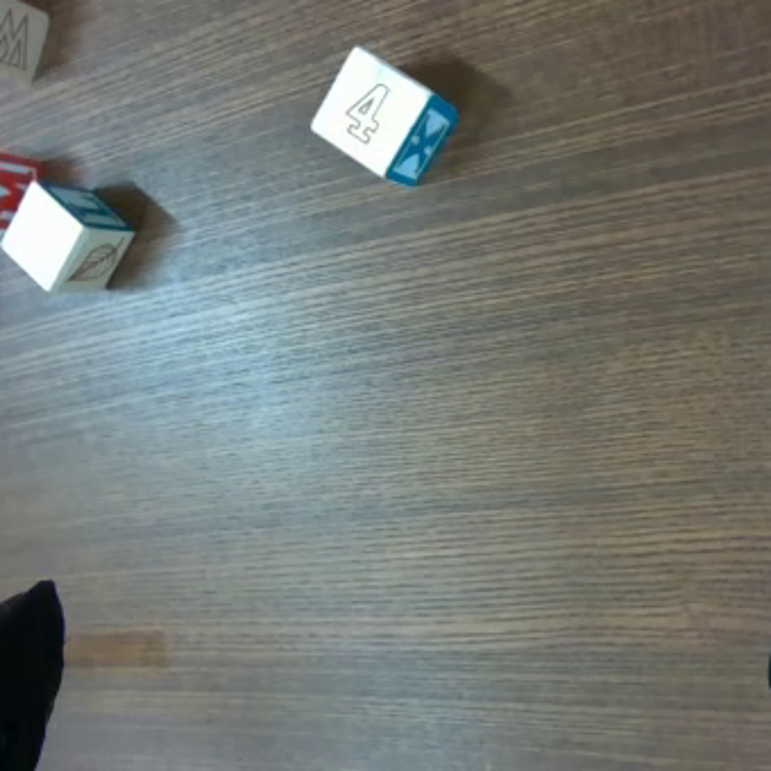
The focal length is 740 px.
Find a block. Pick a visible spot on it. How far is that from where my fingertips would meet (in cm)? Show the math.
Where the fingertips would meet: at (415, 630), depth ~ 9.5 cm
Block: at (386, 121), depth ~ 22.6 cm
Forward = object depth - fingertip depth = 22.6 - 9.5 = 13.1 cm
Right of the fingertips ~ -0.9 cm
Down from the fingertips ~ -10.8 cm
Distance = sqrt(forward**2 + right**2 + down**2) = sqrt(13.1**2 + (-0.9)**2 + (-10.8)**2) = 17.0 cm
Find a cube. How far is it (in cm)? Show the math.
Pixel: (69, 236)
Opposite edges: (40, 283), (92, 193)
Apparent size = sqrt((92 - 40)**2 + (283 - 193)**2) = 104 px
Real size ~ 4.0 cm
Distance from the camera = focal length * real size / apparent size = 740 * 4.0 / 104 = 28.5 cm
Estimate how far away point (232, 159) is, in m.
0.279
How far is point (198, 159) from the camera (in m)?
0.283
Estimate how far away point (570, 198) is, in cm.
24.0
